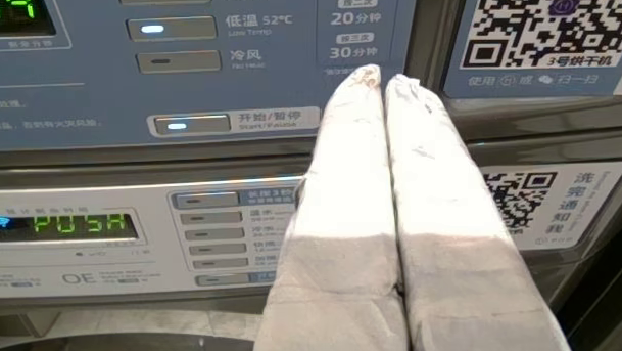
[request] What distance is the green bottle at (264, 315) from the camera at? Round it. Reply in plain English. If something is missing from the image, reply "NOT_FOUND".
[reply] NOT_FOUND
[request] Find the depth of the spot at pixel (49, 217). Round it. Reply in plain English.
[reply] It's 0.30 metres away.
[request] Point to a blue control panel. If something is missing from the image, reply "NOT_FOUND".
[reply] (45, 20)
